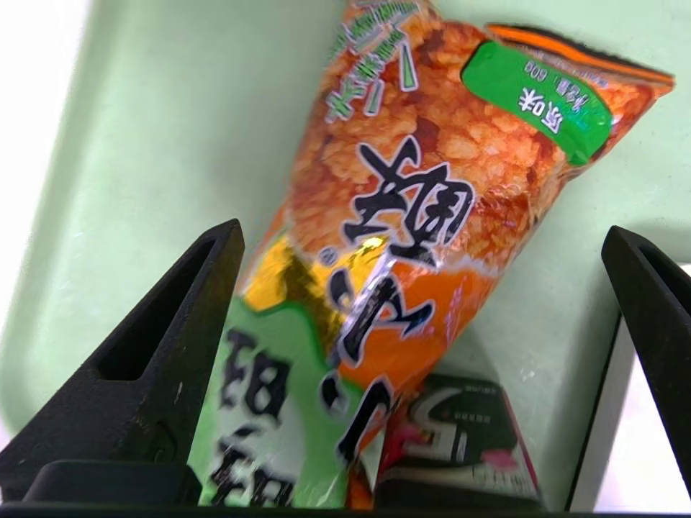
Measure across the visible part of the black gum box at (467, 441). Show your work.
Real size ~ 3.9 cm
Opposite edges: (385, 441), (522, 441)
Size in pixels = 522 - 385 = 137 px
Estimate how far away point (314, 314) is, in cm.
11.9
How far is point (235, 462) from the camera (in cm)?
12.8
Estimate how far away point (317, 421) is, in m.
0.117
